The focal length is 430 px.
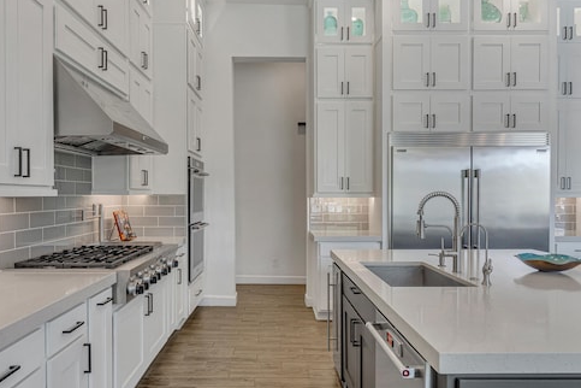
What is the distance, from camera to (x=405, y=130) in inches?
169

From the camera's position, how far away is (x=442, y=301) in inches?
60.6

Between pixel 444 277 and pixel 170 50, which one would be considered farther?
pixel 170 50

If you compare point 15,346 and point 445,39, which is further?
point 445,39

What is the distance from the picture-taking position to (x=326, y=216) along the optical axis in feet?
16.3

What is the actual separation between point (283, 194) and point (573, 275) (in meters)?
4.47

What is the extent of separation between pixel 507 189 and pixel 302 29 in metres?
2.75

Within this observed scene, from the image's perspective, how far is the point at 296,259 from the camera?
630 cm

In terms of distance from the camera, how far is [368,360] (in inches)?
79.5

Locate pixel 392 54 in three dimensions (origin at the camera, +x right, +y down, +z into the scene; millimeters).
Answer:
(991, -1350, 4290)

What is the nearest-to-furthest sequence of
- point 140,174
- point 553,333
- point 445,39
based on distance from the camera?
point 553,333
point 140,174
point 445,39

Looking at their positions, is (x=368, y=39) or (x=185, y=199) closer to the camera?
(x=185, y=199)

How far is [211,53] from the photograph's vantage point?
4.90 m

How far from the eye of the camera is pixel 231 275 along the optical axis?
4890 millimetres

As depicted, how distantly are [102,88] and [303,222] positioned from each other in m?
4.05

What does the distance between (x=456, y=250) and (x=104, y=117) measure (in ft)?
6.17

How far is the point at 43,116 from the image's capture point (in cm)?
195

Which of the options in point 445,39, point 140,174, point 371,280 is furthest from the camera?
point 445,39

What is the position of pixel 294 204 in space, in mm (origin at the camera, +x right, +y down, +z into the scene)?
(48, 152, 6329)

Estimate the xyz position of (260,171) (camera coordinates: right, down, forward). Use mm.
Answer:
(-446, -324, 6345)

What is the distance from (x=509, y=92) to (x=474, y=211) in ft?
4.03

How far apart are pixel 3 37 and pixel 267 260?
4.98 m

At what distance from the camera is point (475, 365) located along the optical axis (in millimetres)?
1047
